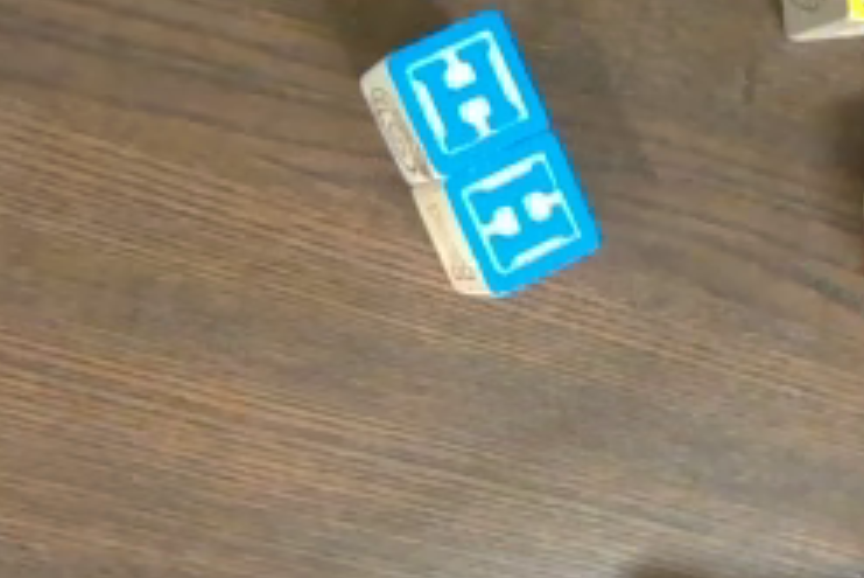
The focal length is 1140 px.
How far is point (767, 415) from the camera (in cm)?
31.7
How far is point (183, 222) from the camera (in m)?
0.272
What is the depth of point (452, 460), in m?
0.291
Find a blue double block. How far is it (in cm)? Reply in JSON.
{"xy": [463, 85], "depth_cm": 25.9}
